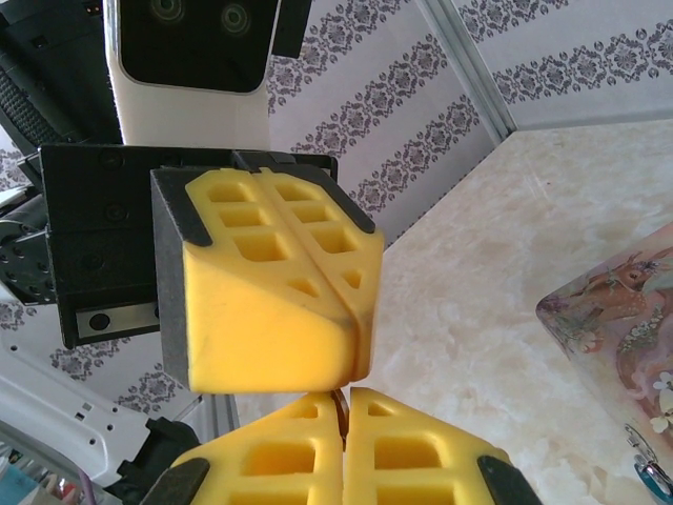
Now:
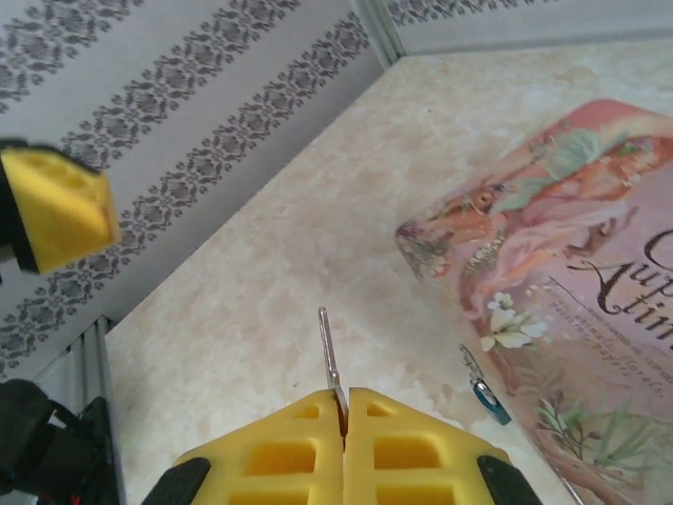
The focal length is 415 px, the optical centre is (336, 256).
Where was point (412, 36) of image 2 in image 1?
[523, 112]
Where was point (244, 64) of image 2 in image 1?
[365, 146]
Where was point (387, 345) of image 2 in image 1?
[525, 418]
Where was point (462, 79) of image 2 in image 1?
[582, 152]
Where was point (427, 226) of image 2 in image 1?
[571, 302]
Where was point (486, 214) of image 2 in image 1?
[638, 291]
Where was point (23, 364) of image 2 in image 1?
[164, 408]
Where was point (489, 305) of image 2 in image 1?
[655, 385]
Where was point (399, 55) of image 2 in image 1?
[510, 130]
